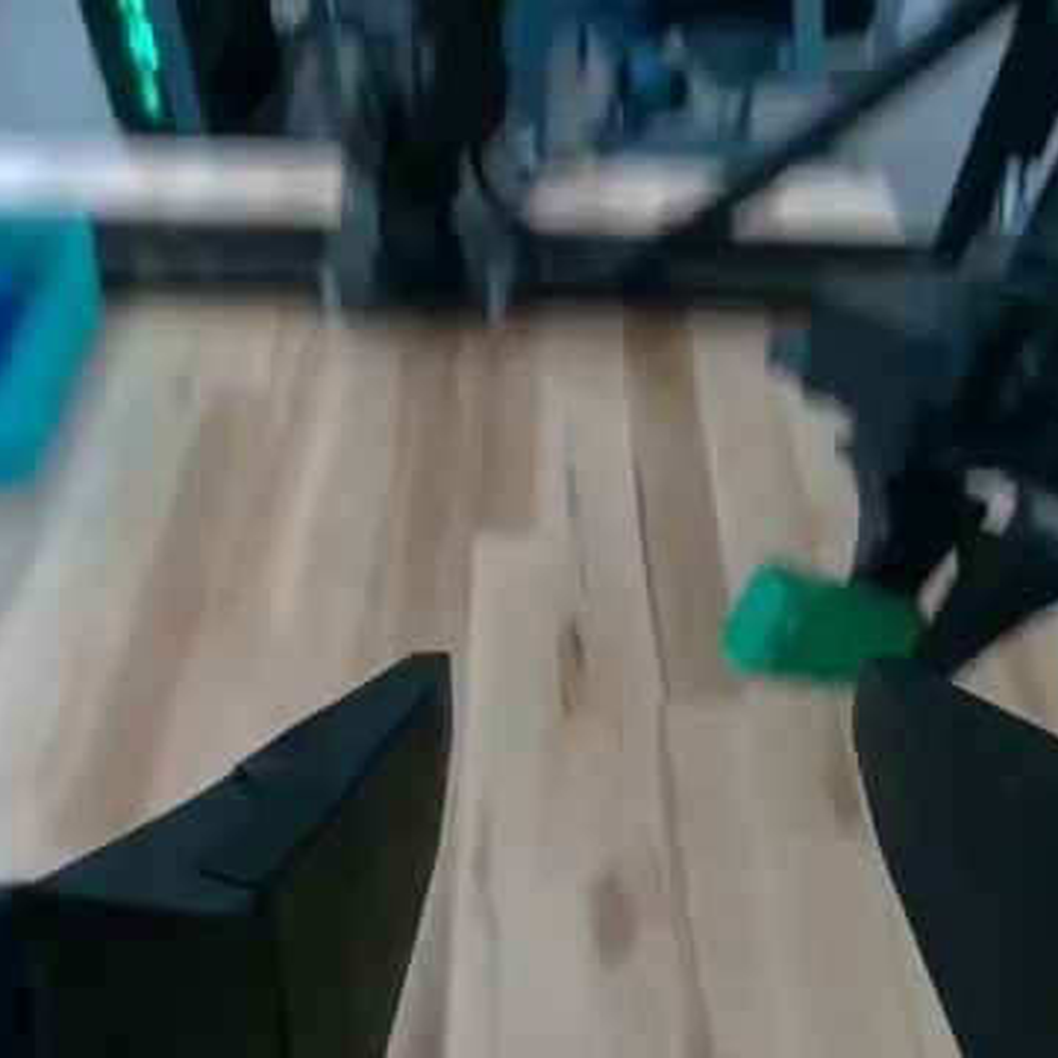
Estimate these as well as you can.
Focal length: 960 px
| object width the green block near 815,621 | 33 mm |
